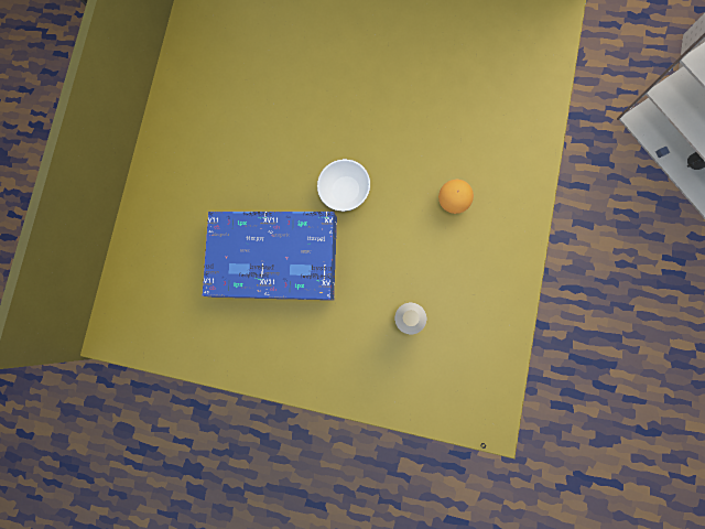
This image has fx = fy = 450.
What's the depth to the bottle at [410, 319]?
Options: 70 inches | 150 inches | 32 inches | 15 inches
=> 32 inches
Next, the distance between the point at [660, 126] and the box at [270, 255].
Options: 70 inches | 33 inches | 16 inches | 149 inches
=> 70 inches
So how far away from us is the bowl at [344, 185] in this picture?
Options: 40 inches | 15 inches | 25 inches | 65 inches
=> 40 inches
